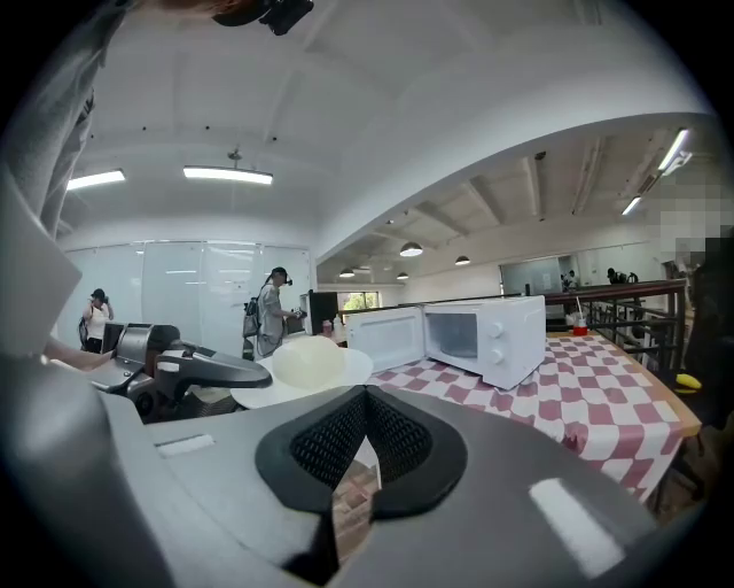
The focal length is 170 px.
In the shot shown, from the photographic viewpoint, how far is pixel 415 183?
1651 mm

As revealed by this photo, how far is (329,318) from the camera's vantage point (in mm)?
1840

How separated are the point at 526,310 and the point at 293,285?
344.8 cm

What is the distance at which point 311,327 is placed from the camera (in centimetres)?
160.8

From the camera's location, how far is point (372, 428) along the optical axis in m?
0.09

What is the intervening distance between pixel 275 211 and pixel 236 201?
2.588 feet

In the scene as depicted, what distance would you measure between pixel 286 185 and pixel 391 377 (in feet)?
12.56

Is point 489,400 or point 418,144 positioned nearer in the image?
point 489,400

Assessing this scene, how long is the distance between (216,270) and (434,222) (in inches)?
210.90

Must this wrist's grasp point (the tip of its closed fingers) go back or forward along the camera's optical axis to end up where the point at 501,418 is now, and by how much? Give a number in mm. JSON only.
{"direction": "back", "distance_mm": 50}

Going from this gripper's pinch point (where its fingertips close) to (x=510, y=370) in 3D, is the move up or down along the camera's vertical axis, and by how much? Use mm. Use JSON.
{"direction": "down", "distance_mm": 153}

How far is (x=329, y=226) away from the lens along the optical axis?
3.17 m

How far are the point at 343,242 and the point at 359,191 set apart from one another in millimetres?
888

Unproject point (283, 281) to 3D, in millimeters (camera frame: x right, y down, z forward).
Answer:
(-961, -162, 1875)

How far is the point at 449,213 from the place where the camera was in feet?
14.65

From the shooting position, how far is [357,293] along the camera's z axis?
5.68 m

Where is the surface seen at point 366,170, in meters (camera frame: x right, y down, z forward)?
(-0.016, -1.864, 2.248)

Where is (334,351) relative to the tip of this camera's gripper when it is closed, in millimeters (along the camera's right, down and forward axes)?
(-34, 16, 100)

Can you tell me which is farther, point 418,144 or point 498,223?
point 498,223

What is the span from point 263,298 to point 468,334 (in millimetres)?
1757

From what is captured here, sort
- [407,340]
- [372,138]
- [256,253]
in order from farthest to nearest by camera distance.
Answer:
[256,253] → [372,138] → [407,340]

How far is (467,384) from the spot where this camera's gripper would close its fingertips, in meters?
0.55

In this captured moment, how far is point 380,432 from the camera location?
86 mm

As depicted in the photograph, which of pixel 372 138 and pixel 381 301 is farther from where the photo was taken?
pixel 381 301

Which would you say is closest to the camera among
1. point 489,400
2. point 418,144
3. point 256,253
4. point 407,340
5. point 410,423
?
point 410,423

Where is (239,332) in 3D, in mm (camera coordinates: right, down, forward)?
(-2225, 631, 2574)

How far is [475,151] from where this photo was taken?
44.18 inches
